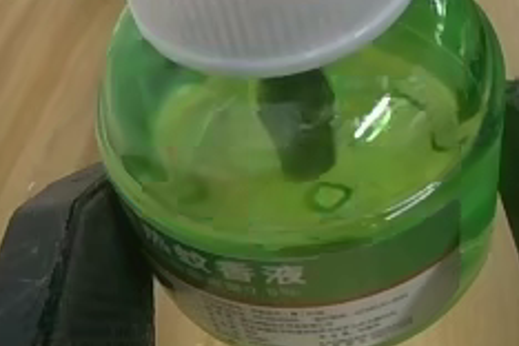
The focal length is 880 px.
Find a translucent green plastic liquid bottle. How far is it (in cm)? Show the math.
Position in the image: (316, 209)
Edges: (130, 206), (500, 132)
Apparent size = √((500 − 130)² + (206 − 132)²) = 377 px
Physical size ≈ 3.6 cm
Distance from the camera = focal length × physical size / apparent size = 880 × 3.6 / 377 = 8.4 cm
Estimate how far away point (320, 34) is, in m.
0.067
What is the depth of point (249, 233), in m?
0.079
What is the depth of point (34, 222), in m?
0.082
